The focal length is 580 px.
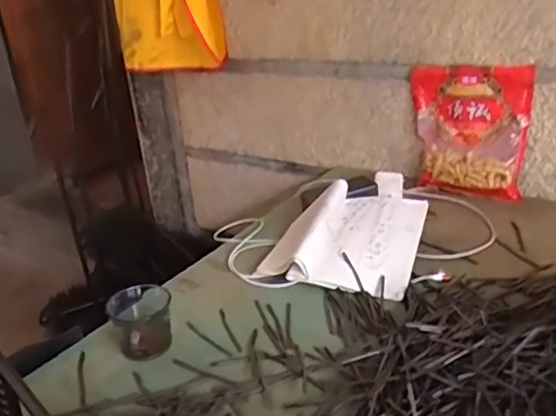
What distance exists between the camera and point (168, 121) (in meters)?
1.545

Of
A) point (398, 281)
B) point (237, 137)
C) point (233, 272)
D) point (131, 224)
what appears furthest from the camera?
point (131, 224)

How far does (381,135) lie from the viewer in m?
1.169

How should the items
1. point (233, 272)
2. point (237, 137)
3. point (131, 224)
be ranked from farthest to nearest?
point (131, 224), point (237, 137), point (233, 272)

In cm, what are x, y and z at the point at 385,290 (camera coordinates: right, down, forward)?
(14.6, 11.2, 79.8)

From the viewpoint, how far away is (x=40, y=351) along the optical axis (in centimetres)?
73.1

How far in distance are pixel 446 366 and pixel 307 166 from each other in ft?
2.604

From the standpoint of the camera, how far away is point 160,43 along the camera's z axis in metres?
1.233

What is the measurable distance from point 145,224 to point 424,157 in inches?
33.96

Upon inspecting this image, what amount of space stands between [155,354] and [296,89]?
2.383 ft

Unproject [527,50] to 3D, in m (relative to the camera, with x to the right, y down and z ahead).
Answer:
(0.415, -0.263, 0.972)

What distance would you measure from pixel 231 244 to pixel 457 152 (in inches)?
17.74

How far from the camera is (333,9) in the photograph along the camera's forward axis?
1.131m

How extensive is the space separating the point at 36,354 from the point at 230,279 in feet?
0.932

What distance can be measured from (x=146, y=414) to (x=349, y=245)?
380mm

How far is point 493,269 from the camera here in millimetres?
840

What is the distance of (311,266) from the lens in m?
0.820

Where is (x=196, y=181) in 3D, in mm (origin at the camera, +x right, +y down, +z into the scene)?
(-218, -70, 1563)

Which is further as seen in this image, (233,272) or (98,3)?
(98,3)

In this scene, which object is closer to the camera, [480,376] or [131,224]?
[480,376]

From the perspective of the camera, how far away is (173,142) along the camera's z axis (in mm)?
1563

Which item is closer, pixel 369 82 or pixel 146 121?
pixel 369 82

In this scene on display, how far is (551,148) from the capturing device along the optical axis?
3.308 ft
